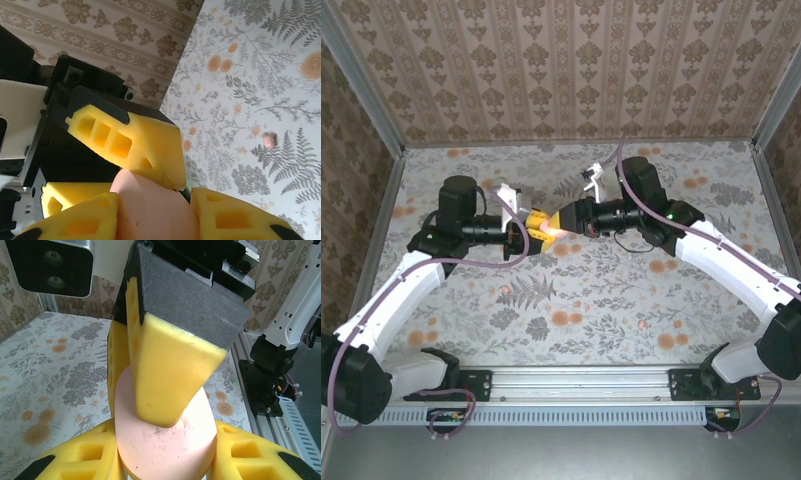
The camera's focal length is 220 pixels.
Input: i need the depth for the case seen at 151,204
A rough figure will do.
Output: 7 cm
